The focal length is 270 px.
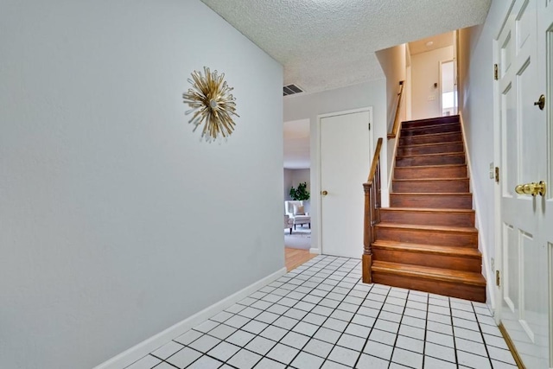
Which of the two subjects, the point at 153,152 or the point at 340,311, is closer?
the point at 153,152

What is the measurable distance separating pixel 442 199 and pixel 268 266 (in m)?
2.20

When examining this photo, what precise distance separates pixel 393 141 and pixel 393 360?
3.26 metres

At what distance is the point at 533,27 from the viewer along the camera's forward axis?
1201mm

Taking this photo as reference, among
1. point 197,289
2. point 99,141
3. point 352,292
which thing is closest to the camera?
point 99,141

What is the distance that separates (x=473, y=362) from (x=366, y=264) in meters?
1.24

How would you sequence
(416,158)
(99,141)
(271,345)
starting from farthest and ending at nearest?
(416,158) > (271,345) > (99,141)

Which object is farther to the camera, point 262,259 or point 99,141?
point 262,259

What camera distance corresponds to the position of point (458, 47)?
395 centimetres

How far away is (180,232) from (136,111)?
810 millimetres

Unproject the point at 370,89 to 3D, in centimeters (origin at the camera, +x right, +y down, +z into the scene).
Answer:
(125, -127, 356)

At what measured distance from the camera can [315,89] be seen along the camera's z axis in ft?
12.6

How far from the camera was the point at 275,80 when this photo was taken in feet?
9.48

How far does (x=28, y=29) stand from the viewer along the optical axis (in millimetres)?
1132

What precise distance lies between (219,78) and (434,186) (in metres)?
2.95

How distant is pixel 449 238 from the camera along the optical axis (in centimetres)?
267

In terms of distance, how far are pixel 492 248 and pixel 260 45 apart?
2.61m

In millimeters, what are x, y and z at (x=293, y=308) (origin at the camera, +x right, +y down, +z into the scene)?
(133, 984, 2115)

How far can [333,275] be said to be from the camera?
2.93 m

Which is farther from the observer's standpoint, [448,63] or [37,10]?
[448,63]

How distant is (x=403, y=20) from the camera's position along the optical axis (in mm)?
2248

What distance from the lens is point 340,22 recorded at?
7.40ft

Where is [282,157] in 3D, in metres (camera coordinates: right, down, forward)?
(0.06, -0.30, 2.99)
